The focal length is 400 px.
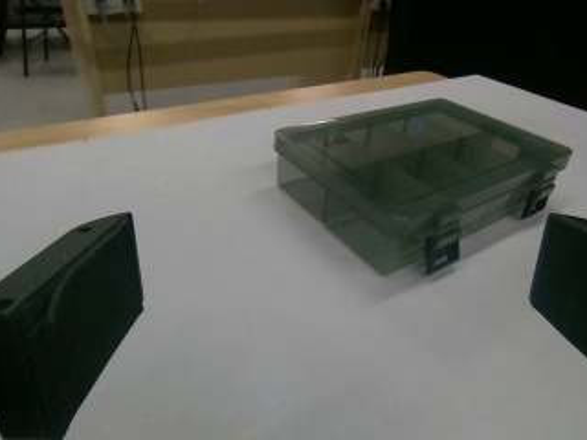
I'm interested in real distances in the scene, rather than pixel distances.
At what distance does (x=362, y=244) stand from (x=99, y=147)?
0.26 meters

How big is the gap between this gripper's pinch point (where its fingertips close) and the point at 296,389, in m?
0.10

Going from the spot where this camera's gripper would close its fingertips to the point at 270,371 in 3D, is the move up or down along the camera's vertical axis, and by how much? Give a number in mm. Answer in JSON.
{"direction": "down", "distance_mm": 70}

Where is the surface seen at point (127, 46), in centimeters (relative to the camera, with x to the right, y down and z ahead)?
(-58.3, -60.9, 139.0)

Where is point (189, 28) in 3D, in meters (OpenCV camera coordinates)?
(-0.383, -0.708, 1.463)

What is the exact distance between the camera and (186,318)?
21.1 cm

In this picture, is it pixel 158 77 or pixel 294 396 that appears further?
pixel 158 77

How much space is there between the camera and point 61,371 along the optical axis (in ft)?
0.21

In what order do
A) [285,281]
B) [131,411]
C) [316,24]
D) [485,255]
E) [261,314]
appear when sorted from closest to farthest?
[131,411], [261,314], [285,281], [485,255], [316,24]

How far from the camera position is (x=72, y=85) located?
2442mm

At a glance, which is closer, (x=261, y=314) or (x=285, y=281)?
(x=261, y=314)

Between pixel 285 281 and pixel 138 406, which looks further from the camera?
pixel 285 281

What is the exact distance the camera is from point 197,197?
30.6cm

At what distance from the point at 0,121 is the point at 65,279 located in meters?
2.44

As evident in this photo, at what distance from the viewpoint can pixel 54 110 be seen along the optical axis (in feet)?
6.92

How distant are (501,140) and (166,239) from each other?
27.5cm

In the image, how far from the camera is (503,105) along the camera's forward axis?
534mm

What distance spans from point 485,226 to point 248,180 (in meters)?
0.19

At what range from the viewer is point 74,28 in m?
1.45

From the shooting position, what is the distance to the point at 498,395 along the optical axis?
0.19m

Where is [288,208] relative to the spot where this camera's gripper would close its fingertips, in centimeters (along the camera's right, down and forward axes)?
(-1.3, -1.1, 18.9)

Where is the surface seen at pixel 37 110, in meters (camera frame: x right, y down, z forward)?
(-1.357, -0.579, 2.095)

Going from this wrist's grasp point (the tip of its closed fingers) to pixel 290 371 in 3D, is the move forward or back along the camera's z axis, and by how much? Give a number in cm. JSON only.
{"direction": "forward", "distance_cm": 7.8}

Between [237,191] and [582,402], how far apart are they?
9.75 inches

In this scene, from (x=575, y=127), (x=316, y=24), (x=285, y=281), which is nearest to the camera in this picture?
(x=285, y=281)

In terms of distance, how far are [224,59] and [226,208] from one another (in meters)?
1.47

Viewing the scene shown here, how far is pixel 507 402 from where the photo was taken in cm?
18.4
